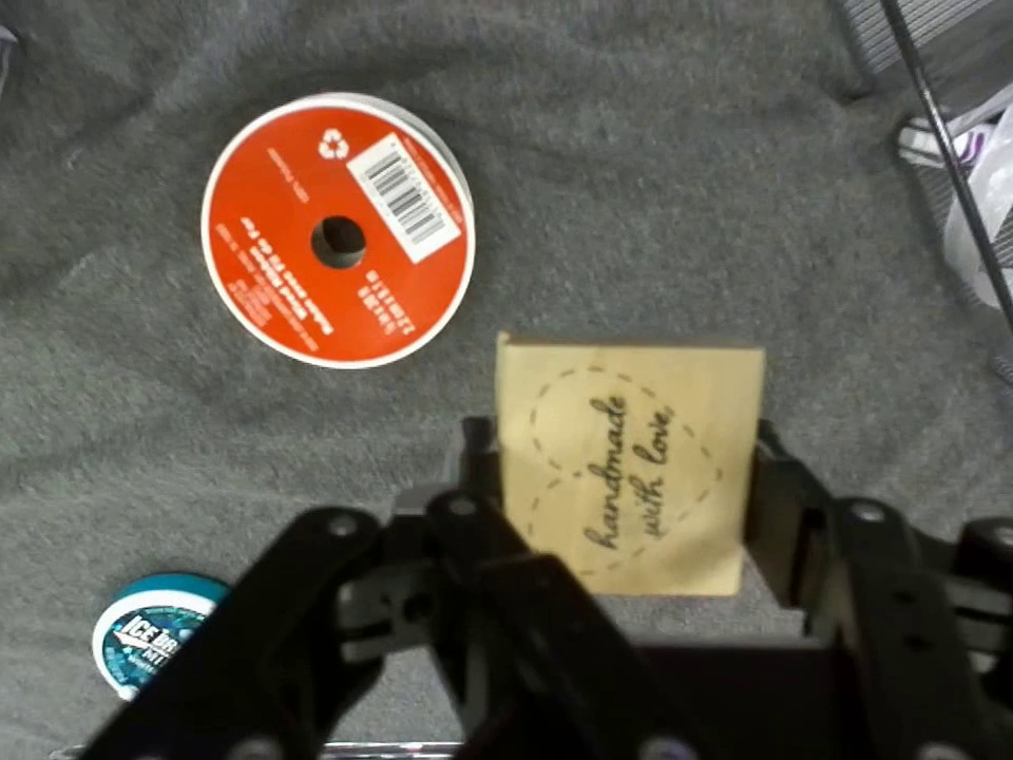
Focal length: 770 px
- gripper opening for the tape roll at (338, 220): 10.0 cm
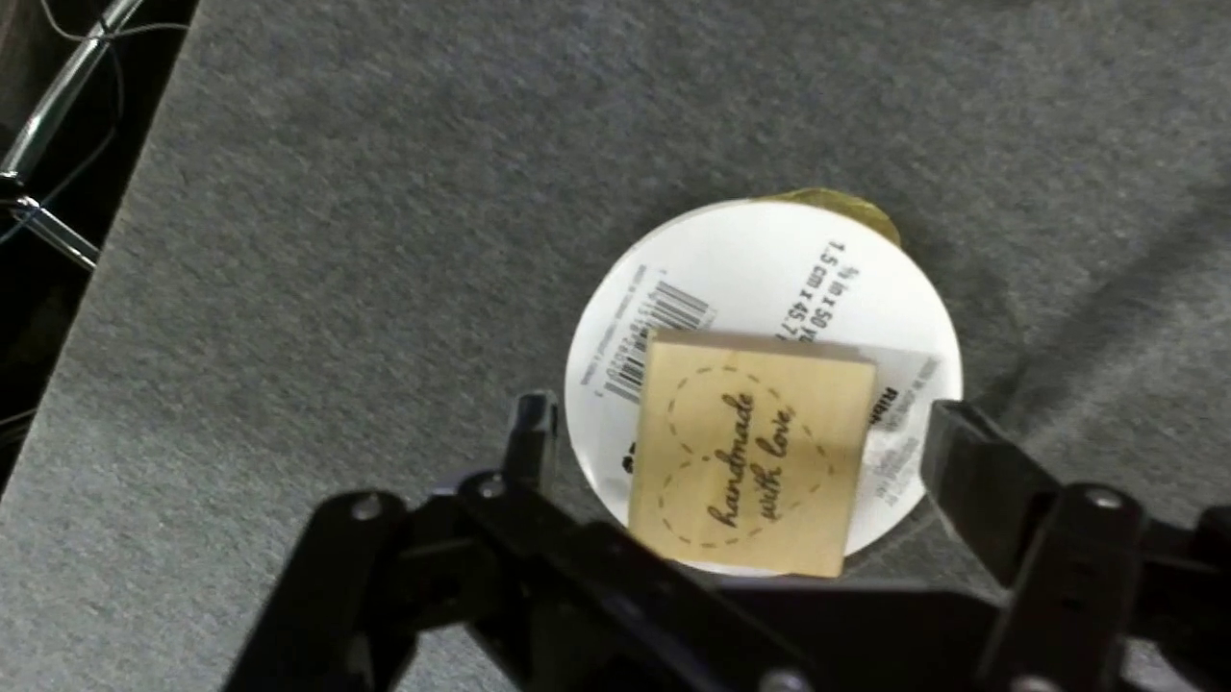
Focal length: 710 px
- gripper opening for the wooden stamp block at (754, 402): 5.0 cm
